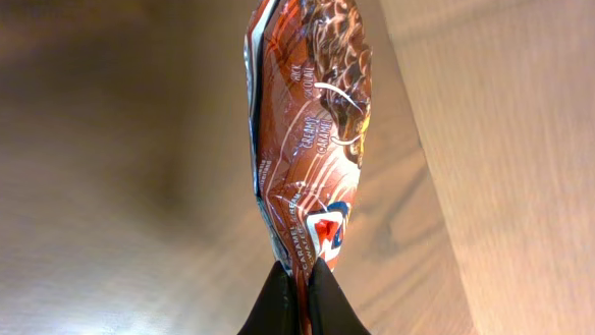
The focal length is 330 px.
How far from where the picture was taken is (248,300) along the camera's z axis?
206 millimetres

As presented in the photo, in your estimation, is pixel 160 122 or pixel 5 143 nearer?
pixel 5 143

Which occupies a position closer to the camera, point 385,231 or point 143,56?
point 143,56

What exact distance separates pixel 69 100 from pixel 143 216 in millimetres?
65

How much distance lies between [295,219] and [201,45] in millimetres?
144

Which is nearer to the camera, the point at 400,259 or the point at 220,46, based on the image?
the point at 220,46

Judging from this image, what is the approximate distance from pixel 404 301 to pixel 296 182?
27.8cm

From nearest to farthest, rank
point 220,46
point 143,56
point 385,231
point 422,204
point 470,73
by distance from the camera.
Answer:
point 143,56, point 220,46, point 470,73, point 385,231, point 422,204

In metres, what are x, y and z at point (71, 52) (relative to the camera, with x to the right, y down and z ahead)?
(-0.105, -0.054, 0.151)

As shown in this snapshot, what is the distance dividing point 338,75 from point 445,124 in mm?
246

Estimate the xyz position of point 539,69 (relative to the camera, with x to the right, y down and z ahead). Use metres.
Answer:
(0.168, -0.068, 0.229)

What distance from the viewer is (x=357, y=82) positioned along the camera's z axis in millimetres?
87

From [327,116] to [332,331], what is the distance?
1.95 inches

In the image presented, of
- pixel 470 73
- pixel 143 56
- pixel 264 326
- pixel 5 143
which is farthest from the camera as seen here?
pixel 470 73

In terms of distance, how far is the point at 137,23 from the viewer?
0.548 feet

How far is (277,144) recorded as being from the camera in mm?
83

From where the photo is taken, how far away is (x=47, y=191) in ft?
0.48

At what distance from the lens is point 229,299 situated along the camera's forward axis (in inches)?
7.86

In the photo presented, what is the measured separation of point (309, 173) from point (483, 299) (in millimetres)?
378

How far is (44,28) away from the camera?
14.5 cm

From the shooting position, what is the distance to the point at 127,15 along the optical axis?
0.16 meters

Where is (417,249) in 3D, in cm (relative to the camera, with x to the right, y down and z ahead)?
(11.6, 8.0, 32.2)

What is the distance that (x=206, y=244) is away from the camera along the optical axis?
7.51 inches
